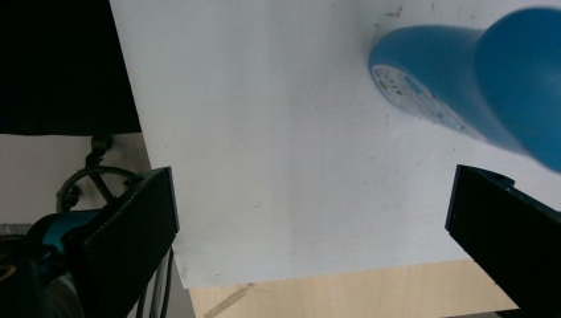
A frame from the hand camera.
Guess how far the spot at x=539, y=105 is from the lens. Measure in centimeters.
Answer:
11.4 cm.
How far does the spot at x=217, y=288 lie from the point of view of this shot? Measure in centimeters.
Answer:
37.0 cm.
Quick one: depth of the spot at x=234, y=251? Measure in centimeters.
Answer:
32.8 cm.
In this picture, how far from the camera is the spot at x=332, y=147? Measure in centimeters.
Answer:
29.2 cm.
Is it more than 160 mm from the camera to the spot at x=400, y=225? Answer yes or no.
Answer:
Yes.
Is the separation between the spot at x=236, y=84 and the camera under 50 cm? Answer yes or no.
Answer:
Yes.
